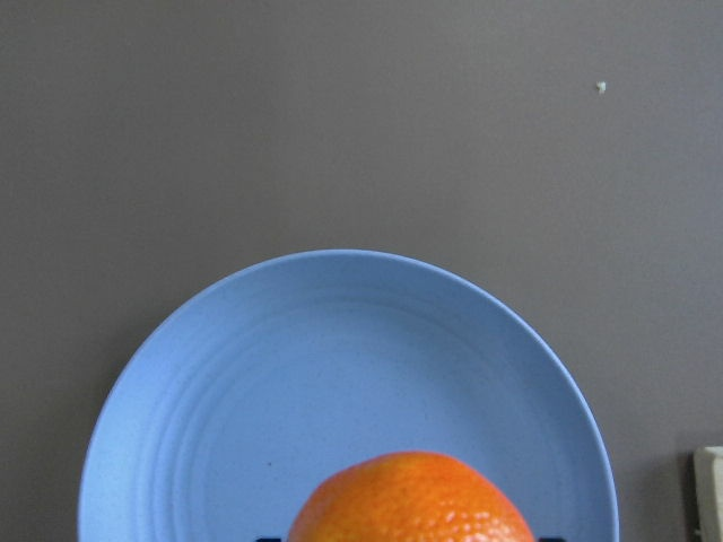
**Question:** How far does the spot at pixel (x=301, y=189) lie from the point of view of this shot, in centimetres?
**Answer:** ~26.6 centimetres

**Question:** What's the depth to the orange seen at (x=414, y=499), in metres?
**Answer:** ~0.132 metres

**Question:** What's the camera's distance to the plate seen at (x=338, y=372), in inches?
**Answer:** ~9.6 inches

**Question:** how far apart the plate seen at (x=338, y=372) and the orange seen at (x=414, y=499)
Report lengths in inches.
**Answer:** ~4.5 inches

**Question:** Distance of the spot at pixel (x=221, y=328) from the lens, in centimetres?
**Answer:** ~23.4 centimetres

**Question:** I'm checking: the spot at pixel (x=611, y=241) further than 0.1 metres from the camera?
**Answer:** yes

